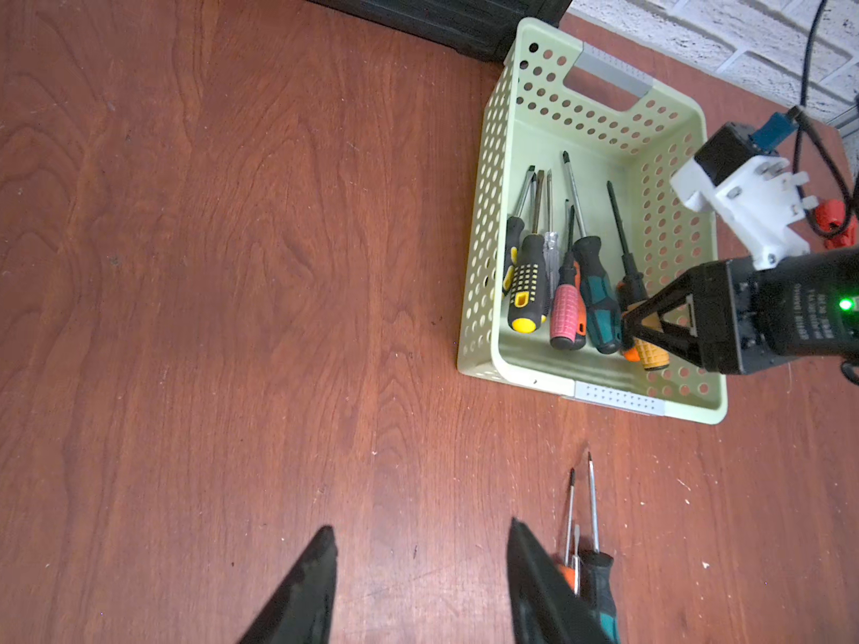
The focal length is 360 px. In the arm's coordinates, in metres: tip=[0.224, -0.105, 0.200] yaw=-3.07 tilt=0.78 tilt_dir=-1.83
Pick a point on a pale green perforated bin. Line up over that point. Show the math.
Pale green perforated bin: at (484, 234)
Where the gripper would land: (349, 465)
Gap right in the picture ~ 0.099 m
Gap up in the picture ~ 0.171 m
Picture right, in the arm's axes = (cos(yaw), sin(yaw)) = (cos(-3.07), sin(-3.07)) = (-0.997, -0.072)
Picture up, in the arm's axes = (-sin(yaw), cos(yaw)) = (0.072, -0.997)
Move = gap right * picture right + gap up * picture up = 0.099 * (-0.997, -0.072) + 0.171 * (0.072, -0.997) = (-0.086, -0.178) m
Target = tip + move = (0.224, -0.105) + (-0.086, -0.178) = (0.138, -0.283) m
Distance to move = sqrt((-0.086)**2 + (-0.178)**2) = 0.198 m
Lined up before the move (within 0.02 m)? 0.198 >= 0.02, so no
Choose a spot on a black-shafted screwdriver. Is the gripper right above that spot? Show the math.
Black-shafted screwdriver: at (621, 234)
Where the gripper would land: (349, 465)
Gap right in the picture ~ 0.285 m
Gap up in the picture ~ 0.218 m
Picture right, in the arm's axes = (cos(yaw), sin(yaw)) = (cos(-3.07), sin(-3.07)) = (-0.997, -0.072)
Picture up, in the arm's axes = (-sin(yaw), cos(yaw)) = (0.072, -0.997)
Move = gap right * picture right + gap up * picture up = 0.285 * (-0.997, -0.072) + 0.218 * (0.072, -0.997) = (-0.268, -0.238) m
Target = tip + move = (0.224, -0.105) + (-0.268, -0.238) = (-0.044, -0.343) m
Distance to move = sqrt((-0.268)**2 + (-0.238)**2) = 0.358 m
Lined up (within 0.02 m)? 0.358 >= 0.02, so no
